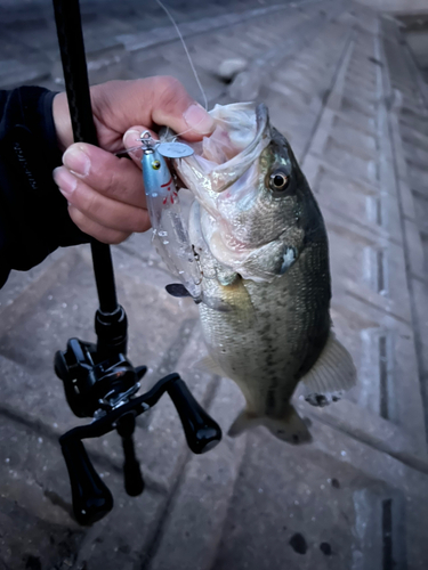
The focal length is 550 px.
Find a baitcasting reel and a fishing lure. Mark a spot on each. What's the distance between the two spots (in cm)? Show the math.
Baitcasting reel: pixel (116, 410), depth: about 32.1 cm
Fishing lure: pixel (168, 211), depth: about 30.2 cm
Offset in the image plane: about 11.8 cm
Depth offset = 32.1 - 30.2 = 1.9 cm
Straight-line distance = sqrt(offset in the image plane^2 + depth offset^2) = sqrt(11.8^2 + 1.9^2) = 12.0 cm
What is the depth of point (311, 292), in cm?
35.8
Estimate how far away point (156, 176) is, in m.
0.285
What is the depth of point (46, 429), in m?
0.450
